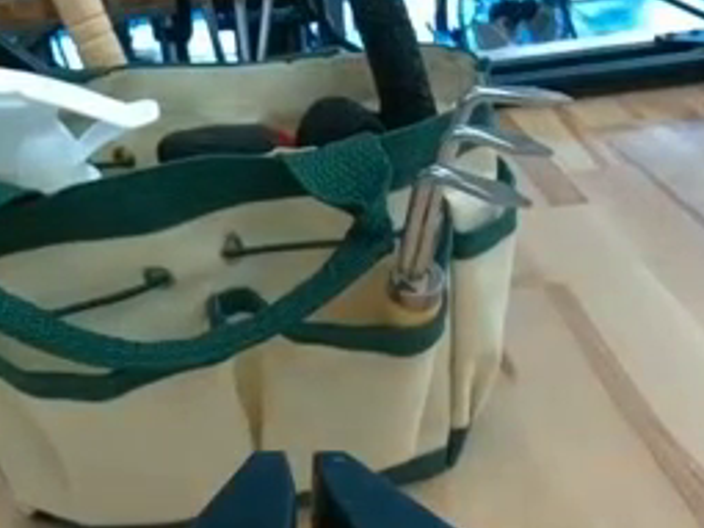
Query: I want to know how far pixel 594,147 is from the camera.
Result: 25.4 inches
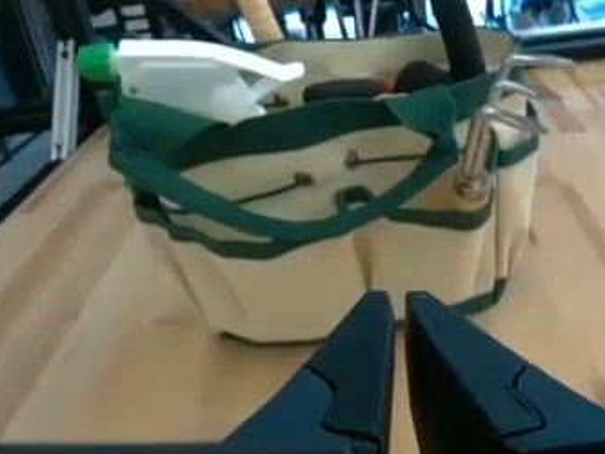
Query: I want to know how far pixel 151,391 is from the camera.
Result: 12.9 inches
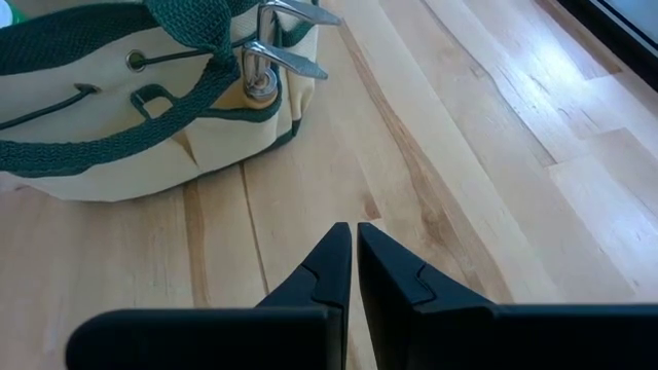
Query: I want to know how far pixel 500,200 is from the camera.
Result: 9.4 inches
